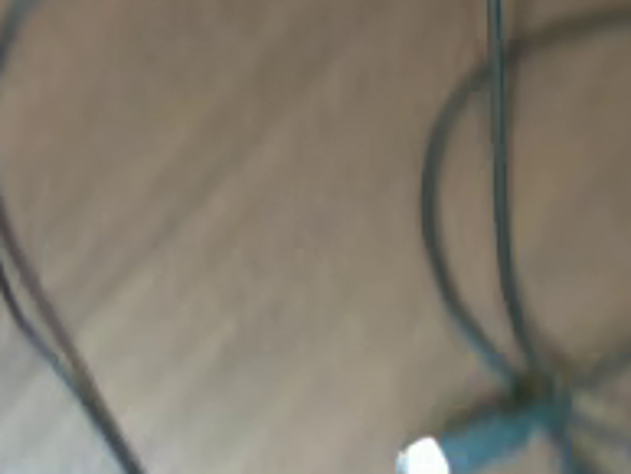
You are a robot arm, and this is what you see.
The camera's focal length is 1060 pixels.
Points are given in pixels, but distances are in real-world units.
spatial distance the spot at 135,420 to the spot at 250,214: 7 cm
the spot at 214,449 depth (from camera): 33 cm
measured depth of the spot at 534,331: 30 cm
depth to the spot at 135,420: 33 cm
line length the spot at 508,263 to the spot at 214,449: 11 cm
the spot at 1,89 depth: 35 cm
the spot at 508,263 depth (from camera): 30 cm
